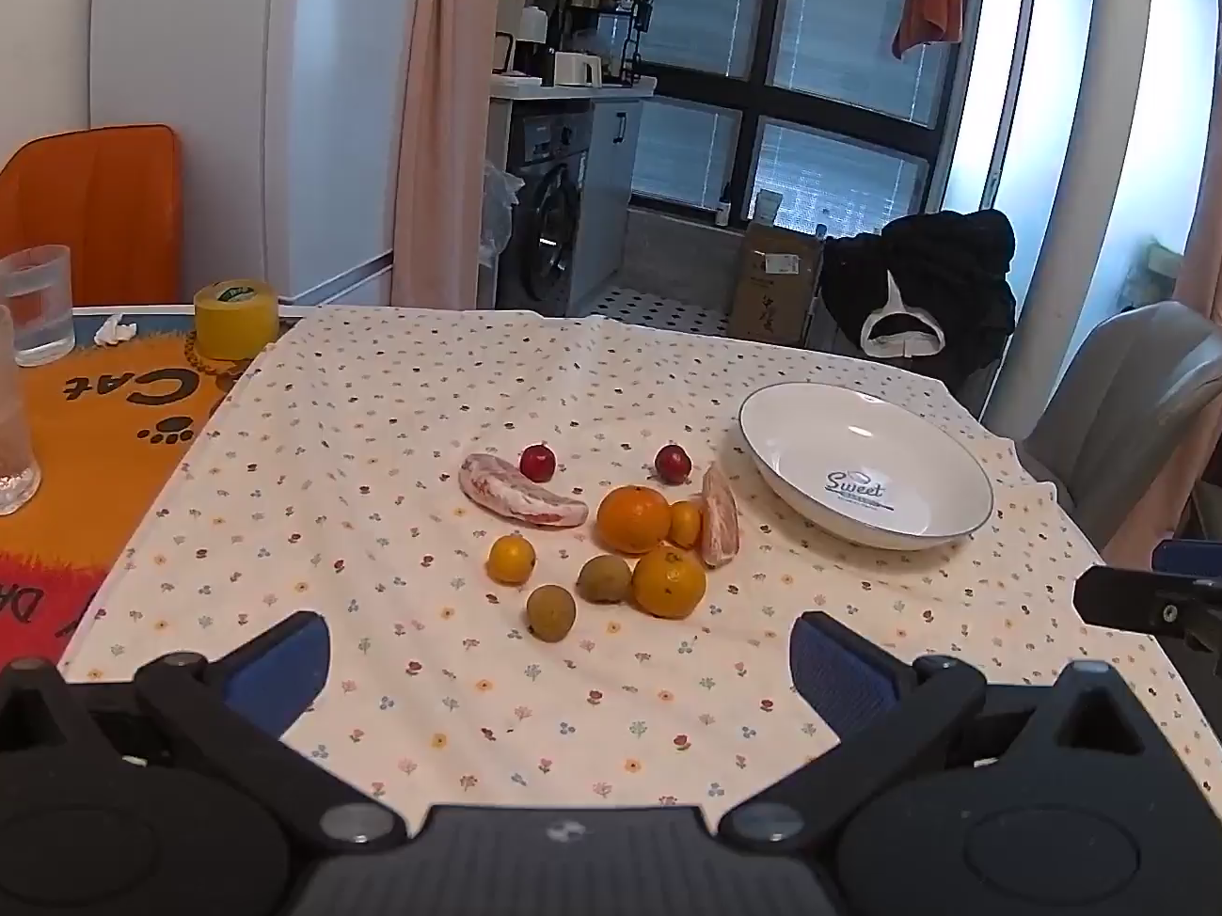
How wide must the gripper open to fit around the small smooth orange fruit located at <635, 513>, in inches? Number only. 1.7
Which one is more in the foreground, the small smooth orange fruit located at <635, 513> or the white plate located at <854, 462>? small smooth orange fruit
Measure how far the white plate located at <854, 462> and the yellow tape roll located at <232, 313> are from each other. I need it in inches. Number only. 21.4
